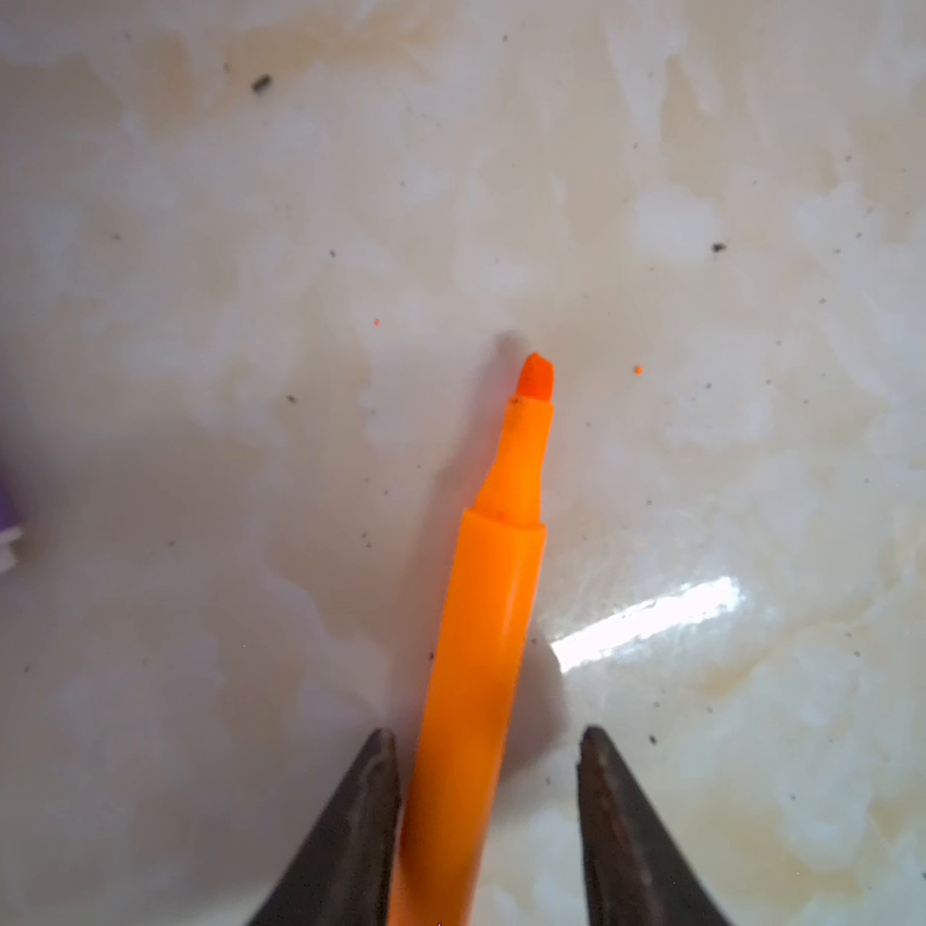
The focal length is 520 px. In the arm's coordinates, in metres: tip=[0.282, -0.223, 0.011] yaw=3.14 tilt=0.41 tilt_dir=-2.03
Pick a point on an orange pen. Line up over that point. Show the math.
Orange pen: at (501, 535)
Going straight down, the gripper lands at: (480, 761)
Gap right in the picture ~ 0.002 m
Gap up in the picture ~ 0.040 m
Picture right, in the arm's axes = (cos(yaw), sin(yaw)) = (cos(3.14), sin(3.14)) = (-1.000, 0.002)
Picture up, in the arm's axes = (-sin(yaw), cos(yaw)) = (-0.002, -1.000)
Move = gap right * picture right + gap up * picture up = 0.002 * (-1.000, 0.002) + 0.040 * (-0.002, -1.000) = (-0.002, -0.040) m
New position = tip + move = (0.282, -0.223) + (-0.002, -0.040) = (0.280, -0.263) m
Distance to move = sqrt((-0.002)**2 + (-0.040)**2) = 0.040 m
Lined up to begin with (within 0.02 m)? 0.040 >= 0.02, so no
